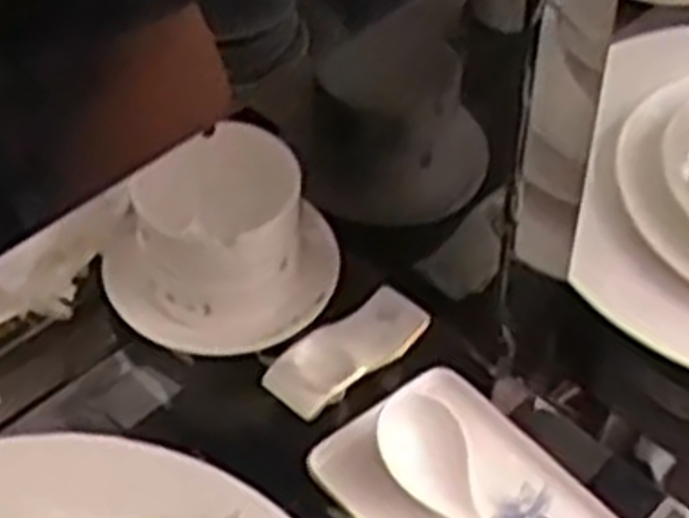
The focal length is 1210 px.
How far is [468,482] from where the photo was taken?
0.51 m

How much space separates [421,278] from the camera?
0.59 metres

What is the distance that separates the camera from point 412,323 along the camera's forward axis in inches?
22.76

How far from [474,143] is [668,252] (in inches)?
4.52

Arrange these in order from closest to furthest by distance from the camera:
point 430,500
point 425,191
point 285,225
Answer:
point 430,500, point 285,225, point 425,191

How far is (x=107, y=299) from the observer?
0.58 metres

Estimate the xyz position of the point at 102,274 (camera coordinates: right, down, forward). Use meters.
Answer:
(-0.117, 0.008, 0.585)

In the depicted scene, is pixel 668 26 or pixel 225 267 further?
pixel 668 26

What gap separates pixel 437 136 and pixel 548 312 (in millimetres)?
104

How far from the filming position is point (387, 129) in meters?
0.60

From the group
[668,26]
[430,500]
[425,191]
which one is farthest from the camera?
[668,26]

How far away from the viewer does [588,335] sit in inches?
23.45

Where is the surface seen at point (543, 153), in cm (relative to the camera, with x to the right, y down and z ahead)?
(10.4, -5.5, 64.2)

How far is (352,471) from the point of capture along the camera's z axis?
0.51m

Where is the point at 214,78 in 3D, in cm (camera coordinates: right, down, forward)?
(-5.3, -7.3, 49.9)

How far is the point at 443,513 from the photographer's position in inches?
19.62

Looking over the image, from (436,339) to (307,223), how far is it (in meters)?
0.09

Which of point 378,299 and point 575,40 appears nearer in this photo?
point 378,299

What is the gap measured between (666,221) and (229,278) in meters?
0.21

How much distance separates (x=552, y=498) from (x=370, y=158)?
190 mm

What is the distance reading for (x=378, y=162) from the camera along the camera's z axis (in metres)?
0.60

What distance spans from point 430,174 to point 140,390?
17.8 centimetres

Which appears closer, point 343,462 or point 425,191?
point 343,462
